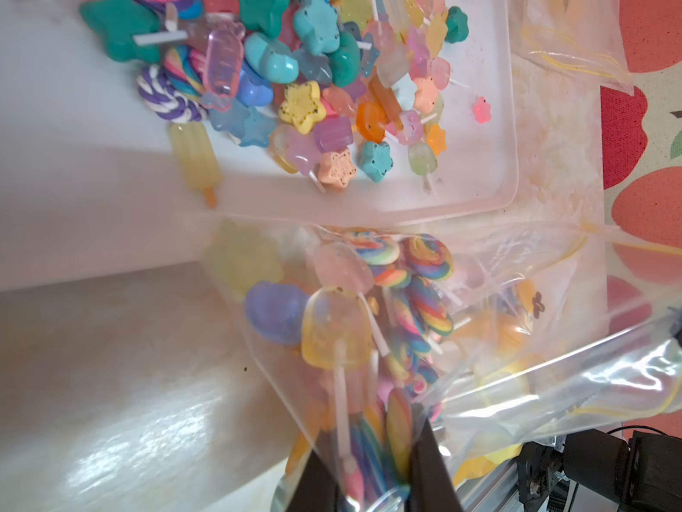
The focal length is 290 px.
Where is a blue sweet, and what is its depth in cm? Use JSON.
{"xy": [316, 17], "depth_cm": 13.3}
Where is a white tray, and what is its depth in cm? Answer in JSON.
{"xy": [70, 196], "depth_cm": 10.7}
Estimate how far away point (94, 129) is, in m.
0.11
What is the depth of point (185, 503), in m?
0.13
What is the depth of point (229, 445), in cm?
14.4
